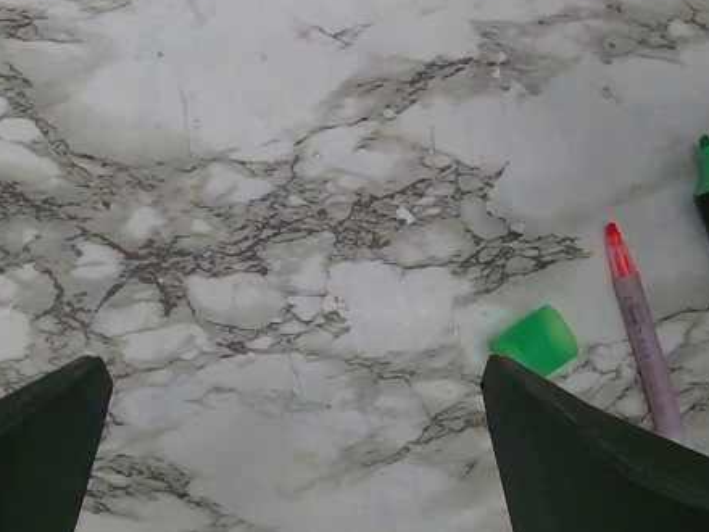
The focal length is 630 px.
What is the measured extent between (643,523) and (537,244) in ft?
0.75

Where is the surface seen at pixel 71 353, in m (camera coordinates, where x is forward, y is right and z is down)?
(0.238, -0.110, 0.034)

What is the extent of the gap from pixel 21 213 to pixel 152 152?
0.06m

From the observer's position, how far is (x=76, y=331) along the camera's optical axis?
0.787ft

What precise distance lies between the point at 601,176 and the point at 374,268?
0.412 feet

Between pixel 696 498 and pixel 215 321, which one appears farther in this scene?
pixel 215 321

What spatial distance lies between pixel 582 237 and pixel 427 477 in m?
0.13

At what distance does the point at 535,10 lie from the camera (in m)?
0.32

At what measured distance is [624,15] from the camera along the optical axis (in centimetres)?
33.4

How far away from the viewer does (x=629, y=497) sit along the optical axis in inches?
3.20

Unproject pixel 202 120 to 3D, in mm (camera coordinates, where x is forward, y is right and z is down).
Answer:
(268, -65, -62)

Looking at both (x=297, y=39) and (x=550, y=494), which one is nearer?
(x=550, y=494)

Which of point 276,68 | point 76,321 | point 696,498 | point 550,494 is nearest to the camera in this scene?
point 696,498

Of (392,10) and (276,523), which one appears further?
(392,10)

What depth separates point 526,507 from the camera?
4.79 inches

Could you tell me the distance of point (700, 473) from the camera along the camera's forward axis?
0.08 meters

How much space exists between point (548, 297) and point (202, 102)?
178mm

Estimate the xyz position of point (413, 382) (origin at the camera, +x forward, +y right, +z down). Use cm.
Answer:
(27.1, 2.5, 5.0)

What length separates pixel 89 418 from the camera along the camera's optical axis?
13.4 centimetres

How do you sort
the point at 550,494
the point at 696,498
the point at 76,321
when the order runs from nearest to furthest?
the point at 696,498
the point at 550,494
the point at 76,321

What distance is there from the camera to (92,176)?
0.25m

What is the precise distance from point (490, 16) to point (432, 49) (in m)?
0.04

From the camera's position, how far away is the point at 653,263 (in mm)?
312
